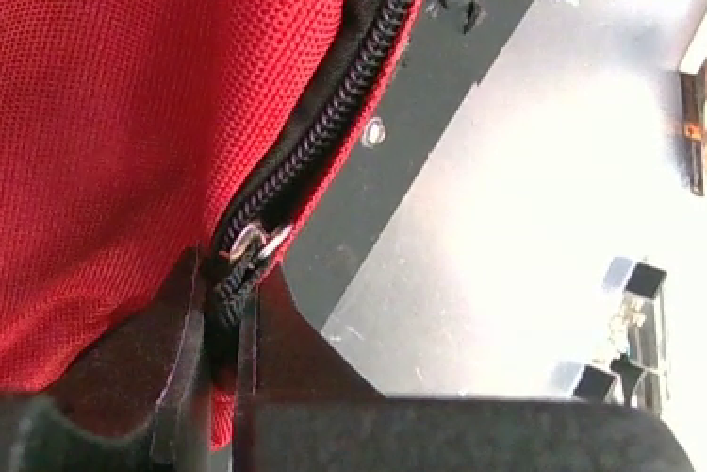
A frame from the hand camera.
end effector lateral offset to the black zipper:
3 mm to the right
